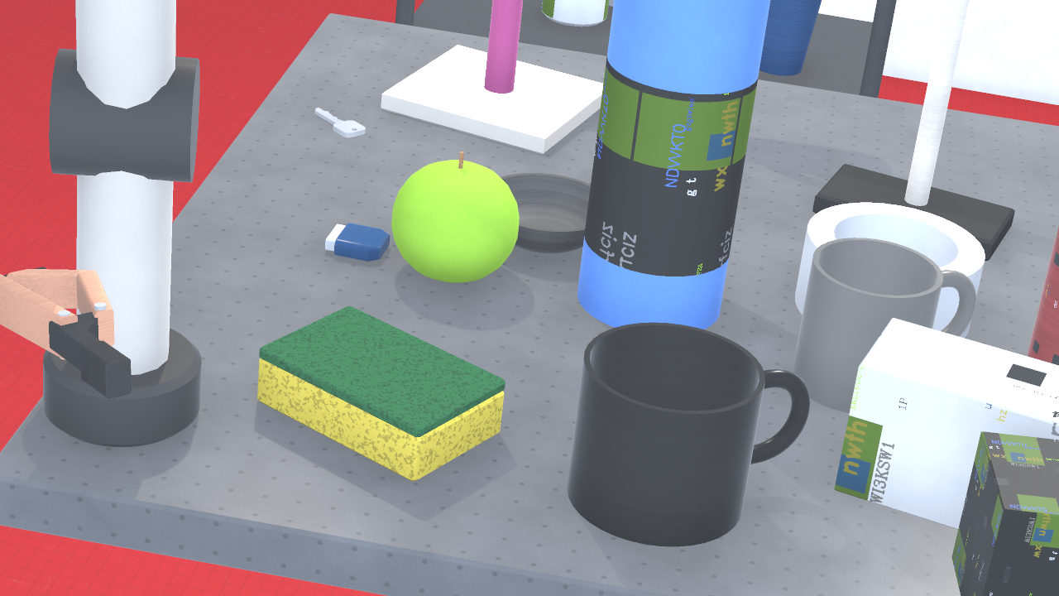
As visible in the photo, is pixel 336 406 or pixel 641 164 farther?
pixel 641 164

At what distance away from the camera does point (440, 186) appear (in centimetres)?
126.1

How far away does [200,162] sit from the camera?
321.0 cm

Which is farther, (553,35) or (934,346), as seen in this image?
(553,35)

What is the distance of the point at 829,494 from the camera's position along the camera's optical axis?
44.37 inches

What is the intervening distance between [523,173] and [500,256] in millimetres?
124

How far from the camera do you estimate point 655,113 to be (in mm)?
1201

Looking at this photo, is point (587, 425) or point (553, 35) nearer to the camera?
point (587, 425)

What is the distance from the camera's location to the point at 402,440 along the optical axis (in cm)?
108.9

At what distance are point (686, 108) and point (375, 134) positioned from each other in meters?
0.348

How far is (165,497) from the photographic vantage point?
3.481 feet

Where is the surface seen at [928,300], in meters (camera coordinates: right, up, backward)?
(0.221, -0.001, -1.182)

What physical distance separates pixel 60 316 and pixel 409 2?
1.527 metres

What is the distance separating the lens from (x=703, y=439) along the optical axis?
1.041m

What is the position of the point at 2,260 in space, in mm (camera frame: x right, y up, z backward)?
(-709, 51, -2871)

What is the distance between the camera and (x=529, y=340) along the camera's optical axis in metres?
1.243

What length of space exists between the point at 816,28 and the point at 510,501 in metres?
1.444
